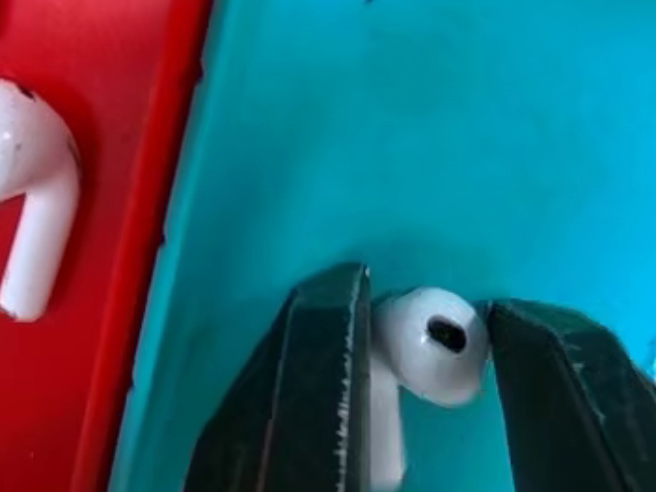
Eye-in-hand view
From where the picture was taken, pixel [204, 343] is about 100 millimetres away.
The distance between the lens and pixel [164, 299] is 71 millimetres.
The real-world distance between pixel [423, 127] and pixel [459, 129] is approximately 5 millimetres.
The z-distance from the camera to pixel [423, 127] is 94 millimetres.
